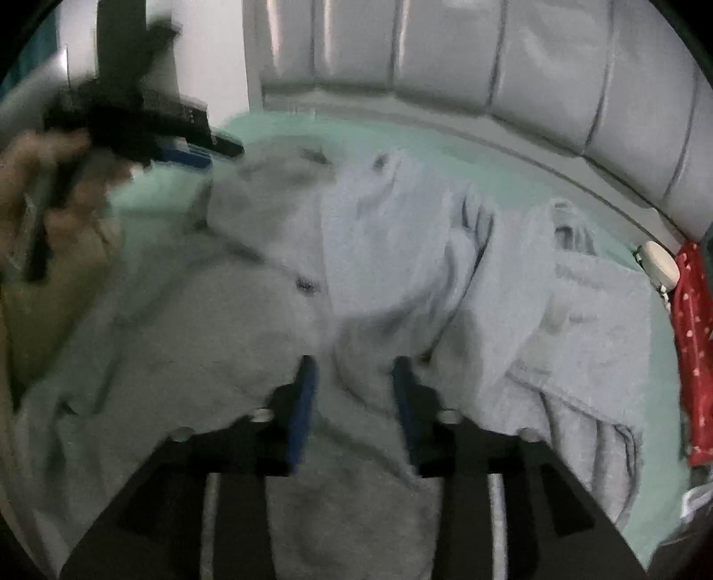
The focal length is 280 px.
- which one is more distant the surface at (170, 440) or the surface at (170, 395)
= surface at (170, 395)
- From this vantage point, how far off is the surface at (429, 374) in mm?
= 160
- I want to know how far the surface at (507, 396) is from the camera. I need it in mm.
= 158
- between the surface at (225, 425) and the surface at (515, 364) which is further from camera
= surface at (515, 364)
